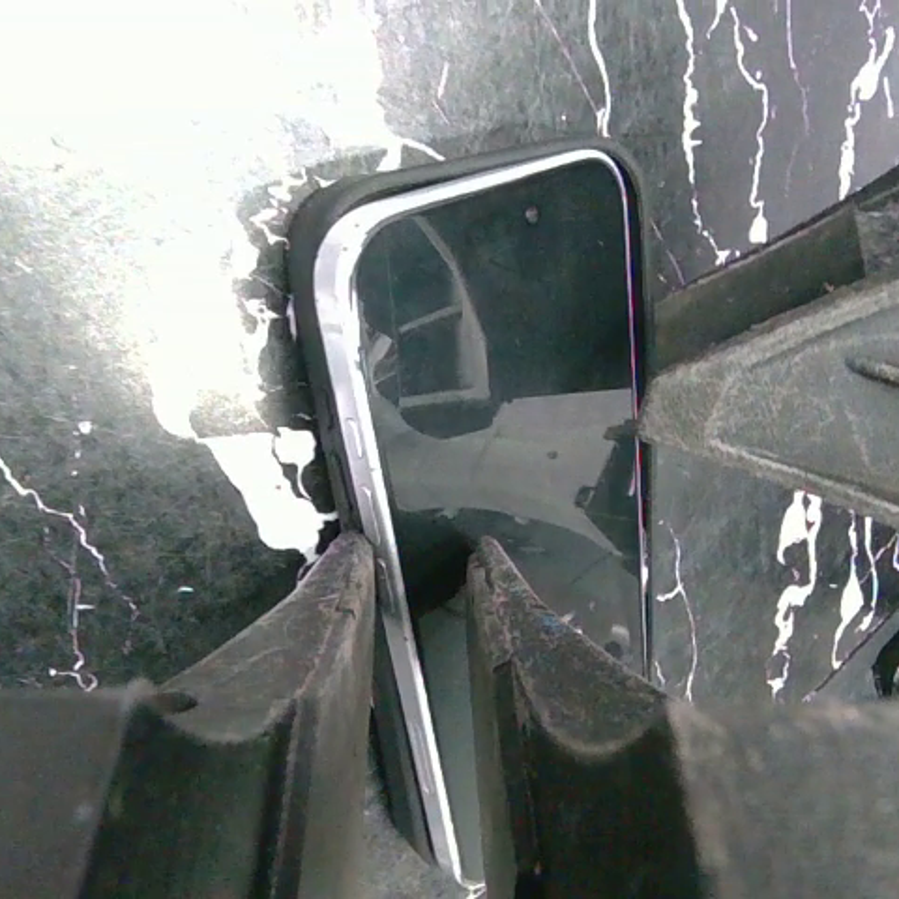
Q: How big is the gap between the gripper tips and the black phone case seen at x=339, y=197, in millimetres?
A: 64 mm
